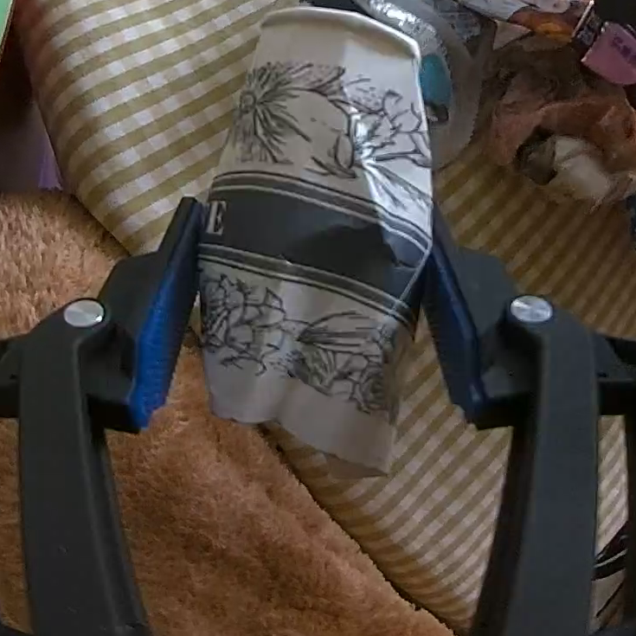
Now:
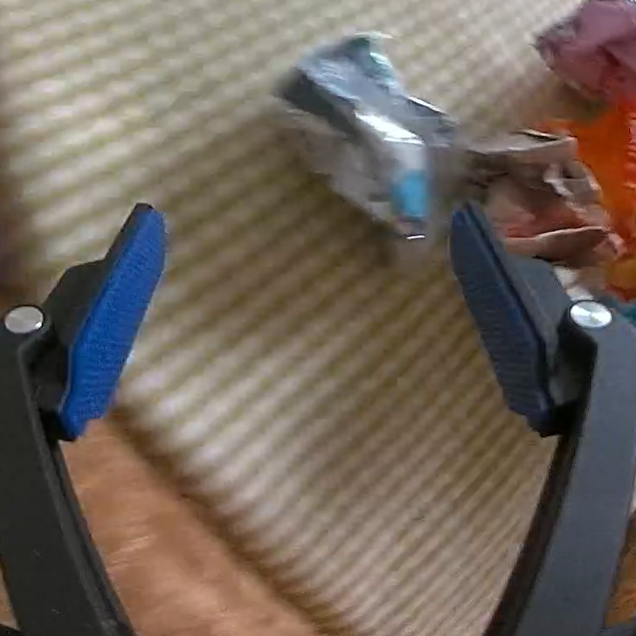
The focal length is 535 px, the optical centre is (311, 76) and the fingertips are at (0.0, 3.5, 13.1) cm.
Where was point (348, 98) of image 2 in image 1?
out of view
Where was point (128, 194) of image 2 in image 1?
[180, 84]
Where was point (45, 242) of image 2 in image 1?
[102, 124]
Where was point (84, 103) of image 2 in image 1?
[138, 8]
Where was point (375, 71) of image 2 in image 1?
out of view
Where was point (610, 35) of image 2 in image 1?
out of view
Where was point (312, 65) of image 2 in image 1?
out of view
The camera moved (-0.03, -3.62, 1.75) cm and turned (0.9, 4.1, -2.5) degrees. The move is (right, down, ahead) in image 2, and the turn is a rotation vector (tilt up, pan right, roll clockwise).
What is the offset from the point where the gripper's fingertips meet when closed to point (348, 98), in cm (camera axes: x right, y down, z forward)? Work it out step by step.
In image 1: out of view, so can't triangulate
Estimated depth ~ 18.3 cm
Right of the camera = (x - centre x) * depth / focal length = (348 - 311) * 18.3 / 535 = 1.3 cm
Down from the camera = (y - centre y) * depth / focal length = (98 - 76) * 18.3 / 535 = 0.8 cm
Offset = (right, down, depth) - fingertips = (1.3, 0.8, 18.3) - (0.0, 3.5, 13.1) = (1.3, -2.7, 5.2) cm
Would the fingertips close on that exact spot? no
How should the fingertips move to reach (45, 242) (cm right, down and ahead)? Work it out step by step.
In image 1: (102, 124)
Lens distortion: too large to triangulate
Estimated depth ~ 15.0 cm
Right of the camera ~ -8.5 cm
Down from the camera ~ 5.3 cm
Offset = (right, down, depth) - fingertips = (-8.5, 5.3, 15.0) - (0.0, 3.5, 13.1) = (-8.5, 1.8, 1.9) cm
Would the fingertips close on that exact spot? no
